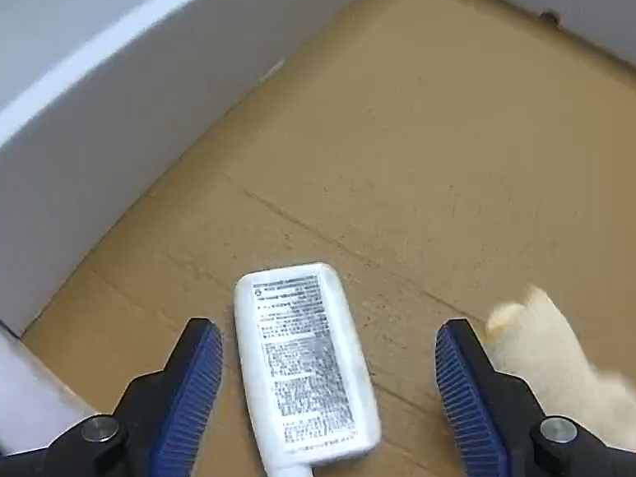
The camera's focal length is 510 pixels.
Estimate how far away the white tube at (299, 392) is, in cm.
20.3
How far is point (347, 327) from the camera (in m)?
0.207
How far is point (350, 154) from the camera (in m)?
0.289
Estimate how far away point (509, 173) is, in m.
0.294
